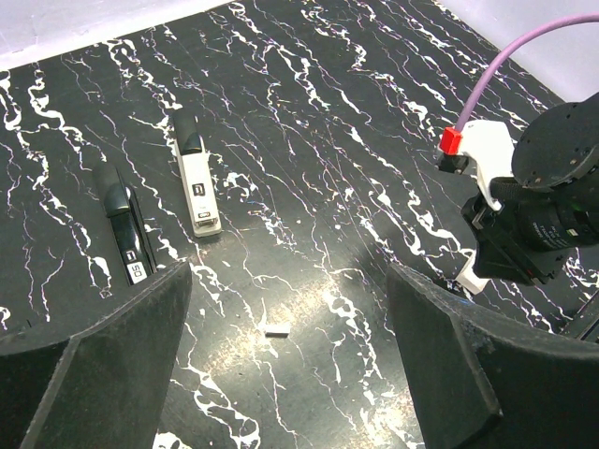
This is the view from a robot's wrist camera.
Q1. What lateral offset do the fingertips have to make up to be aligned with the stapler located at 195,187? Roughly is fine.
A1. 0.11 meters left

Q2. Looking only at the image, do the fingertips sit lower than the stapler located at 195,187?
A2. Yes

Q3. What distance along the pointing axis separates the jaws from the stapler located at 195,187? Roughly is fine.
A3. About 0.21 meters

